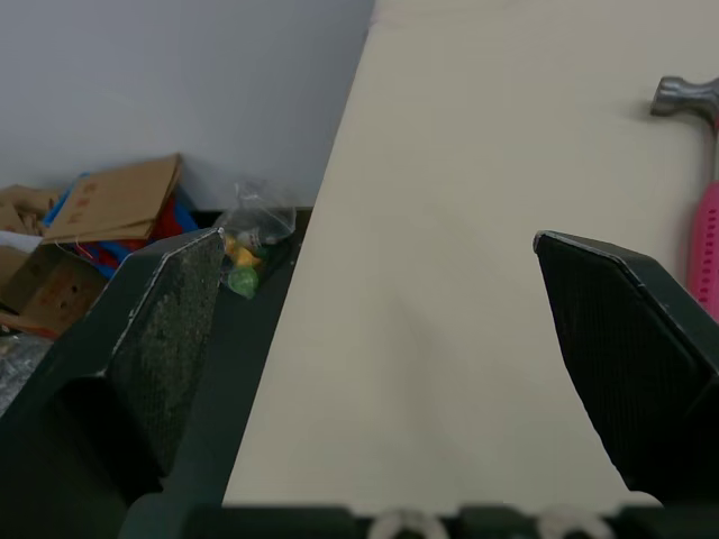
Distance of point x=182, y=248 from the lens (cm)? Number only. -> 8
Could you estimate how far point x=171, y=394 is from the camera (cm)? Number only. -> 7
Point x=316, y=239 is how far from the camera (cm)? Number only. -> 25
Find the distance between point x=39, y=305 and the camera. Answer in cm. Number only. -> 102
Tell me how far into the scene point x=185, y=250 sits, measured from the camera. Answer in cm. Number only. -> 8
